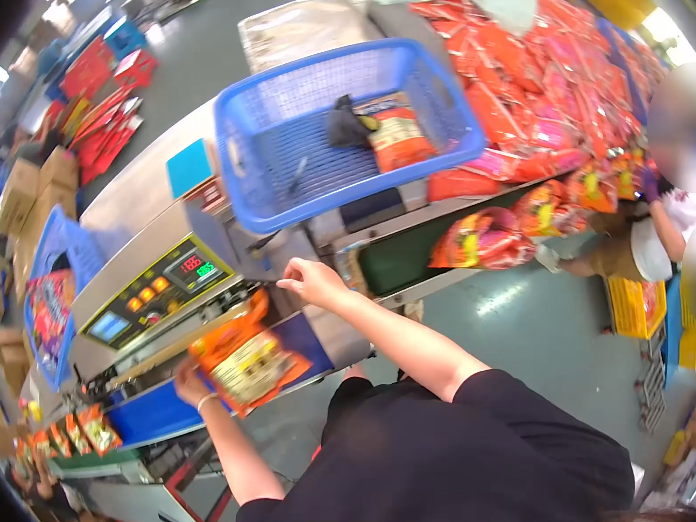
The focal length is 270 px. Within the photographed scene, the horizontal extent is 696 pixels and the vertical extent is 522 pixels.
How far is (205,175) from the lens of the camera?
0.636 m

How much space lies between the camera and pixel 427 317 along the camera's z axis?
1.357 meters

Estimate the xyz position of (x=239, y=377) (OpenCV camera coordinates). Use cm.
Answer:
(-21.8, 23.0, 47.7)

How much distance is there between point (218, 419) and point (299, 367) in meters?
0.199

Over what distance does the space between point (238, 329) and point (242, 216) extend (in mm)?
226

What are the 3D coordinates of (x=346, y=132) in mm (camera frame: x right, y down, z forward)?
(-7, -342, 669)

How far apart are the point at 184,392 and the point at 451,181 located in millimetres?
831

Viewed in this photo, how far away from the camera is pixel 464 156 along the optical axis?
51.6 cm

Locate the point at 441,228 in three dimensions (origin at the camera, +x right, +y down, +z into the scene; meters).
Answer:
(0.247, -0.088, 0.688)

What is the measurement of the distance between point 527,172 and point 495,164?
10.0cm

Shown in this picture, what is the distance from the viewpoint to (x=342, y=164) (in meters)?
0.714

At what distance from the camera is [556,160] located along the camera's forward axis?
0.587m

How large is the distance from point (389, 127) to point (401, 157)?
0.315 feet

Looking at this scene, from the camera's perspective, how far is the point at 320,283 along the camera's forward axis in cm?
45.0

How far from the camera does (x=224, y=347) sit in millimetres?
500

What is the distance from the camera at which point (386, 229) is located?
2.155ft

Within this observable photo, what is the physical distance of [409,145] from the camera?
655 millimetres
